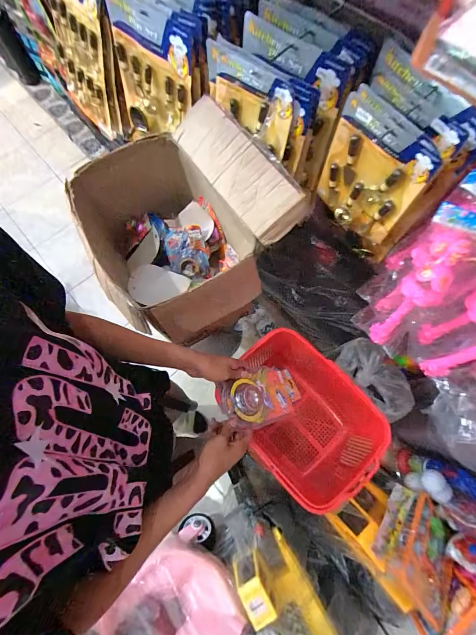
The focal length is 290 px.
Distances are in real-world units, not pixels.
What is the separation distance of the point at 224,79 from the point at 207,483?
0.853 meters

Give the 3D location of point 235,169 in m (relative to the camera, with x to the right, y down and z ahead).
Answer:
(-0.006, -0.355, 0.706)

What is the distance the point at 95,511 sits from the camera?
33.3 centimetres

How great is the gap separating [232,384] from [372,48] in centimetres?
74.9

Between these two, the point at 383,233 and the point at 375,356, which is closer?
the point at 383,233

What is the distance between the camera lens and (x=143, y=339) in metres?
0.557

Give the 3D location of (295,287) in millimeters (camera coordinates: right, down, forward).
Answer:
(232, -121, 1183)

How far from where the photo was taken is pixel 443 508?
960mm

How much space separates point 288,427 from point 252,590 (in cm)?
53.5

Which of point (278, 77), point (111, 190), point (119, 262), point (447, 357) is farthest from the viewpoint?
point (119, 262)

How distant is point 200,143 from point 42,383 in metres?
0.710

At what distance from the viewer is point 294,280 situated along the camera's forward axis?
117.8cm

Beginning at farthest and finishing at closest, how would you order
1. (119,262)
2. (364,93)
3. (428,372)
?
1. (119,262)
2. (428,372)
3. (364,93)

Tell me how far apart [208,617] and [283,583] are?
26.2 cm

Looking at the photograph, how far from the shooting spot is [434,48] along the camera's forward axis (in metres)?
0.301

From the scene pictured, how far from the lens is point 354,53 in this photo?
0.614 meters

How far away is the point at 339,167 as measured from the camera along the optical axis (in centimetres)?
66.1

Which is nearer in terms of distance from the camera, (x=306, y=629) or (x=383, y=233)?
(x=383, y=233)

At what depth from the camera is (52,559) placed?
0.846 ft

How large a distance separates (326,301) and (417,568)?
86.6cm

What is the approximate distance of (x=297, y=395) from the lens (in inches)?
37.34

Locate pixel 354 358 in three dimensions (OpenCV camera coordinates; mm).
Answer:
(383, 135, 962)

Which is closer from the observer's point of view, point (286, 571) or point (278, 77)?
point (278, 77)
